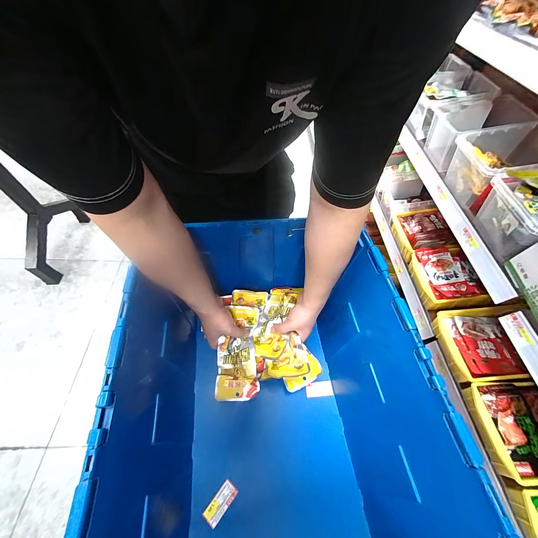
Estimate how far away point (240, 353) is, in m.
0.49
